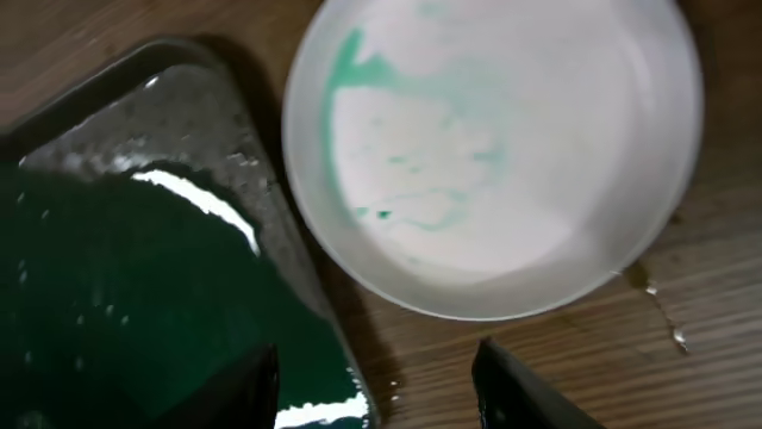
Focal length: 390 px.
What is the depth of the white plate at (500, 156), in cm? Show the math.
Actual size ≈ 19.5 cm
Edges: (286, 160), (695, 160)
Size in pixels = 695 - 286 = 409 px
Distance = focal length × actual size / size in pixels = 390 × 19.5 / 409 = 18.6 cm
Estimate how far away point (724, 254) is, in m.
0.19
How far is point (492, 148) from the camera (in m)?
0.20
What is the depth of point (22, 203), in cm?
27.6
